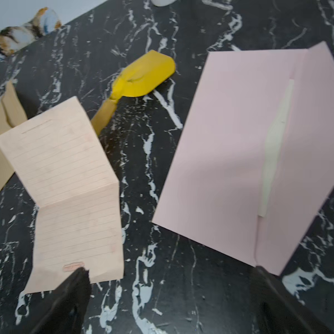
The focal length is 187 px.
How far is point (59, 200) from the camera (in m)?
0.270
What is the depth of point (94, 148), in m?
0.230
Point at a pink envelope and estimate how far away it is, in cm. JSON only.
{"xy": [242, 150], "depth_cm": 19.8}
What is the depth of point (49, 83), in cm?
37.6
